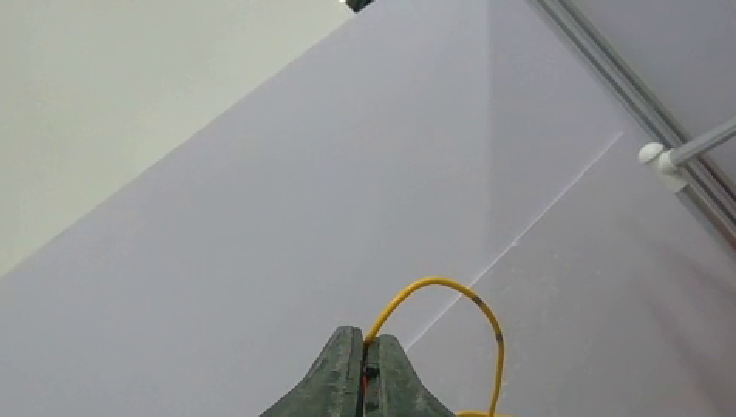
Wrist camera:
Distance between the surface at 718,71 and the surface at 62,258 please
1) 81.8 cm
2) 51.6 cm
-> 1
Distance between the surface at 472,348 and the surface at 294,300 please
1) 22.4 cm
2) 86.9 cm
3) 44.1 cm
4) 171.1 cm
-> 1
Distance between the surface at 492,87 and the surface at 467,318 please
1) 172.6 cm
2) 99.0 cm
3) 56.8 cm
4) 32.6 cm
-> 4
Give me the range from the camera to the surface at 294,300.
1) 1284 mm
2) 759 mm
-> 2
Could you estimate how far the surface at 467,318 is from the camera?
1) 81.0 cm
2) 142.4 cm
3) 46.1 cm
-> 1
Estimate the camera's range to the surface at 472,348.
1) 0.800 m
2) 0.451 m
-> 1
